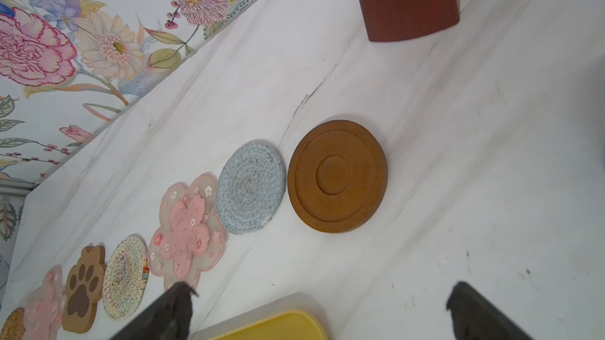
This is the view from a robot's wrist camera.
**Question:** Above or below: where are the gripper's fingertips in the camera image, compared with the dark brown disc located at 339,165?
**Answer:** below

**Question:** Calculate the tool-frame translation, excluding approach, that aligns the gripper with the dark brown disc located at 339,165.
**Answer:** right by 1.0 inches / down by 2.0 inches

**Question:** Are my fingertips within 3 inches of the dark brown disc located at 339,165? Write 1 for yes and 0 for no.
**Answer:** 0

